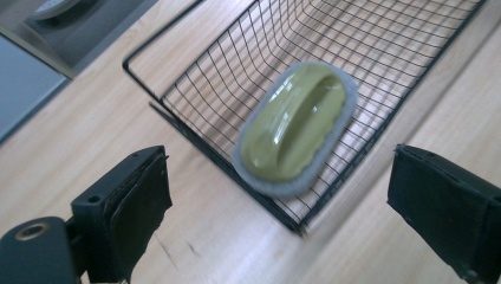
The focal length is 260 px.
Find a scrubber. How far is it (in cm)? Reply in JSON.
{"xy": [293, 128], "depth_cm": 20.8}
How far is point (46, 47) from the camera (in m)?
1.22
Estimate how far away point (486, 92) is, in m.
0.22
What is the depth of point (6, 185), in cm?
31.6
